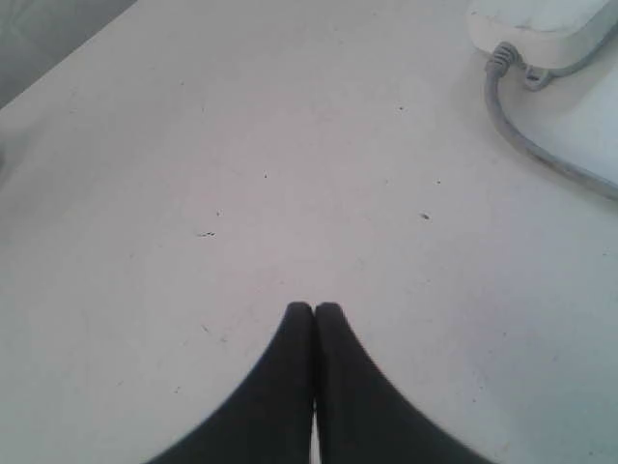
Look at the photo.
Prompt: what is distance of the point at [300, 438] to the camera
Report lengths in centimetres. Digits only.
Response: 6.5

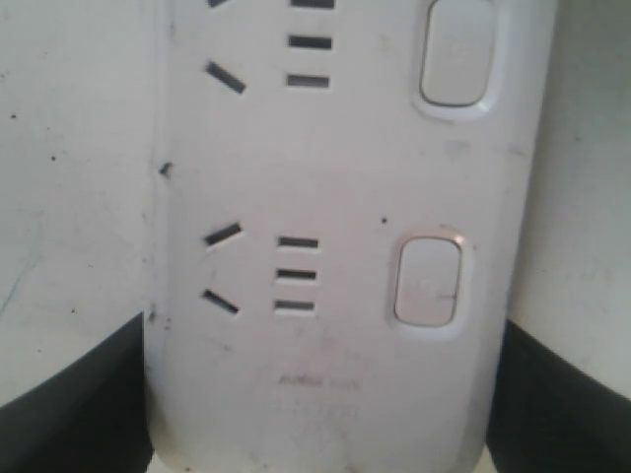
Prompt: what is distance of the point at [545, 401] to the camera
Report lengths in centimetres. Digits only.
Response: 8.3

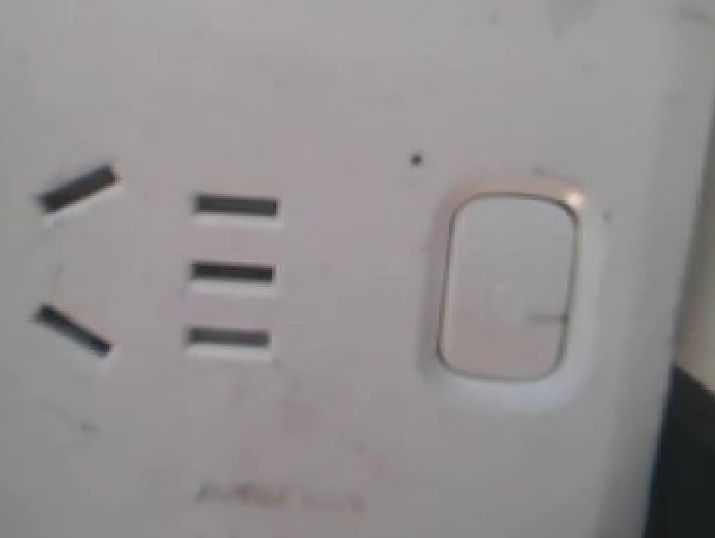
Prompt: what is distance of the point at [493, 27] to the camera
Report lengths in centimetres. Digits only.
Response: 7.7

